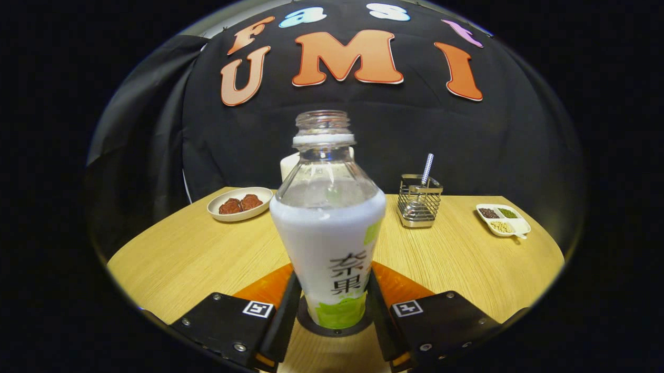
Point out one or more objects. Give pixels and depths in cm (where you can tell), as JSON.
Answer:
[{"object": "pale cup", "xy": [289, 165]}, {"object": "wooden worktop", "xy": [204, 249], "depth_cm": 22.8}, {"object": "dark round coaster", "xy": [335, 329]}, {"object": "small dish", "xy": [239, 203], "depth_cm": 38.7}, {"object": "straw", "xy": [427, 169]}, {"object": "juice bottle", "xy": [328, 228], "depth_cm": 6.6}]

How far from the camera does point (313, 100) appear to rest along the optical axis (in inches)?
16.75

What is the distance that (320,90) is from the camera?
1.340 ft

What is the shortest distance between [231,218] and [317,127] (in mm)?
333

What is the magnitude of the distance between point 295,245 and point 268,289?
0.054 metres

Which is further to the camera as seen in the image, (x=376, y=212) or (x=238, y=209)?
(x=238, y=209)

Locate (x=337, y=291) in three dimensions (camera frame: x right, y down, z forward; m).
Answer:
(0.003, 0.072, 0.085)

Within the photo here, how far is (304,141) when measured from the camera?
0.080 metres

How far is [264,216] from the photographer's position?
14.01 inches

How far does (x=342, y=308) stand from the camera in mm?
93

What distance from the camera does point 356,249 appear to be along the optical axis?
0.073 meters

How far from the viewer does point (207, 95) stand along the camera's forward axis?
1.684ft

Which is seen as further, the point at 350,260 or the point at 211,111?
the point at 211,111

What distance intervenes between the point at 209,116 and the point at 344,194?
0.804m

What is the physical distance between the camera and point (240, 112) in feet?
1.657

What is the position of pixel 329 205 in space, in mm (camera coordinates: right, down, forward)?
(-1, 9, 68)

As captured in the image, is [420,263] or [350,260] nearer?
[350,260]

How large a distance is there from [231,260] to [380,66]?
0.587m
